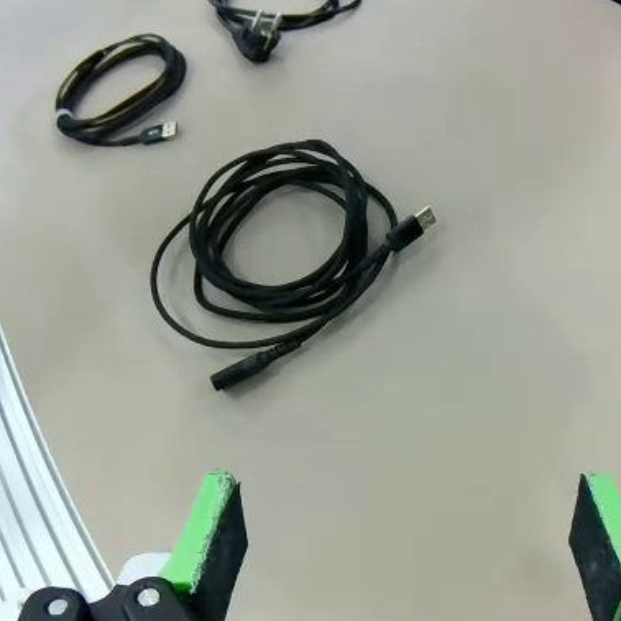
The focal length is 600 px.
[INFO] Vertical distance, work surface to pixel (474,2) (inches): 0.0
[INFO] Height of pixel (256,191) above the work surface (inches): 0.6
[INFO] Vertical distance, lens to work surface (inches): 12.3
